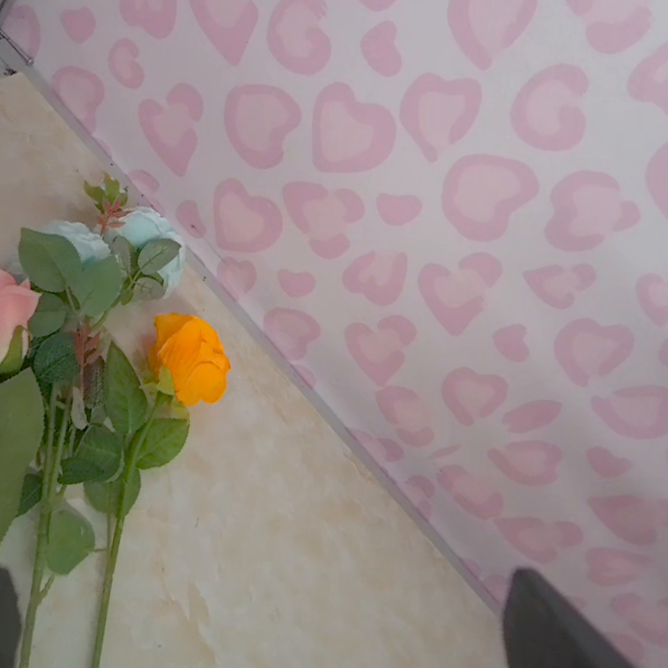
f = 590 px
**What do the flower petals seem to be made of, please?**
Fabric, it seems.

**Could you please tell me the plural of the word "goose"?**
It's "geese".

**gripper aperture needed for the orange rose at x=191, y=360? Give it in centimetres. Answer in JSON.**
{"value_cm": 6}

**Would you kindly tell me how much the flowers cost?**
I'm sorry, but I can't tell their price from a photo.

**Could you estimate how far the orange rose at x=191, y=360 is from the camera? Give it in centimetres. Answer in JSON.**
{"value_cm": 45}

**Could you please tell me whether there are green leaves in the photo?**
Yes, there are.

